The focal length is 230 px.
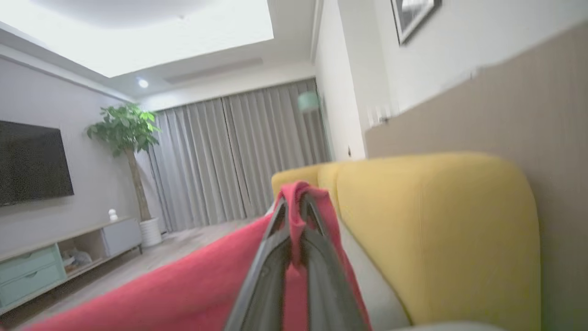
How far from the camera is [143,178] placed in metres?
3.492

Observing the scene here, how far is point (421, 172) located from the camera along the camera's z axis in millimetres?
557

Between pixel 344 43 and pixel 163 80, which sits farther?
pixel 163 80

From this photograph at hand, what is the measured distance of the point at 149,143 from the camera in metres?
3.058

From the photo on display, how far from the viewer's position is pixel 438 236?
1.658ft

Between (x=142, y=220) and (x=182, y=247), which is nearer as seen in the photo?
(x=182, y=247)

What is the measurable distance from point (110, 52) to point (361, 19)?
107.93 inches

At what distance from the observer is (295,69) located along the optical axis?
3.571 meters

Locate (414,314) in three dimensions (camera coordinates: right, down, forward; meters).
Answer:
(0.310, 0.338, 0.576)

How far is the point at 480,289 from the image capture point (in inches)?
19.82

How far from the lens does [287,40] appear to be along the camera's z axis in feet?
9.737

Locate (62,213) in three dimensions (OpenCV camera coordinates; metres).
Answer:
(-2.313, 0.296, 2.162)

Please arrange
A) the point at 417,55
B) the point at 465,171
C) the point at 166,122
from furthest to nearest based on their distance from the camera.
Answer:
the point at 166,122
the point at 417,55
the point at 465,171

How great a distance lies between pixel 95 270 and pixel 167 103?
2570 mm

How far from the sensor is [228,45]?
2792 millimetres

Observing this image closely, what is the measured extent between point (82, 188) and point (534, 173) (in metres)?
3.516

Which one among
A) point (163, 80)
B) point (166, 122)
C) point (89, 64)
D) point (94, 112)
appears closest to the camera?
point (89, 64)

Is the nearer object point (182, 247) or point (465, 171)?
point (465, 171)

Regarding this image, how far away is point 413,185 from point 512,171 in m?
0.217

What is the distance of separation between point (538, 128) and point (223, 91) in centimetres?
379.7

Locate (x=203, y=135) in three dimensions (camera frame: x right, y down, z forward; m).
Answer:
(-1.504, -0.800, 3.718)

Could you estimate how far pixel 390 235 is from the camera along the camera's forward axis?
0.665m

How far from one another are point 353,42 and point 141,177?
133.30 inches
